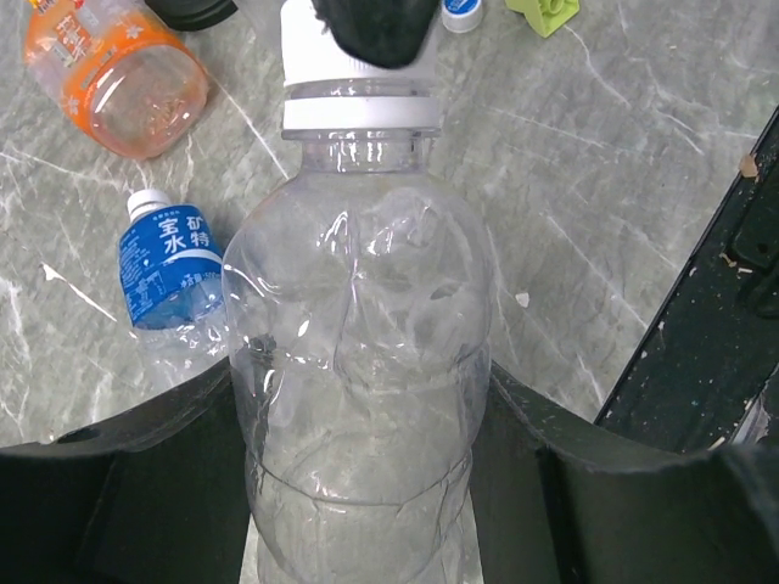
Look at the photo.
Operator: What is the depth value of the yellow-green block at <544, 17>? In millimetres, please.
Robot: 333 millimetres
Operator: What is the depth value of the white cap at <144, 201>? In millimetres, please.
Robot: 341 millimetres
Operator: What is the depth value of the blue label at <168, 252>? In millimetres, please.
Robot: 312 millimetres
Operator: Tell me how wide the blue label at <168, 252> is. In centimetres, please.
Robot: 7.1 centimetres
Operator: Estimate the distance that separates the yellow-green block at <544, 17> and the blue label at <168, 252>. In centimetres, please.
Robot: 30.6 centimetres
